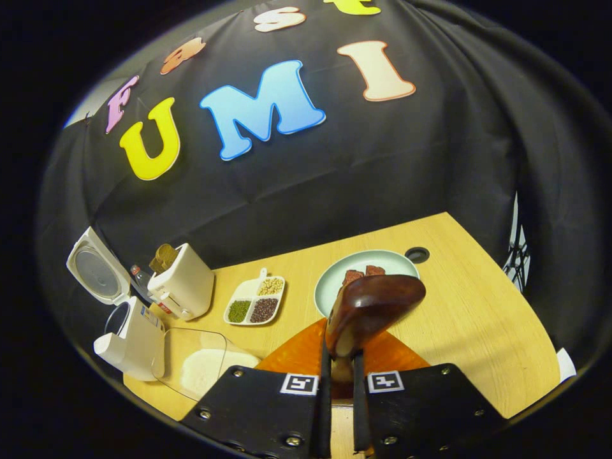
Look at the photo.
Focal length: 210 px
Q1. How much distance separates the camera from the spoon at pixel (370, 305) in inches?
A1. 2.4 inches.

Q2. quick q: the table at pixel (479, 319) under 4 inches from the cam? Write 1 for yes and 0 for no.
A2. 0

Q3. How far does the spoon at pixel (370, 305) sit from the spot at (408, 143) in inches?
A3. 23.0 inches.

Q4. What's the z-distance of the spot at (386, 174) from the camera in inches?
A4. 21.4 inches.

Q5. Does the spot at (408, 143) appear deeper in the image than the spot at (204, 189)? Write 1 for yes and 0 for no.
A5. 0

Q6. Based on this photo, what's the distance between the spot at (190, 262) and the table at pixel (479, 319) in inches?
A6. 28.2 inches.

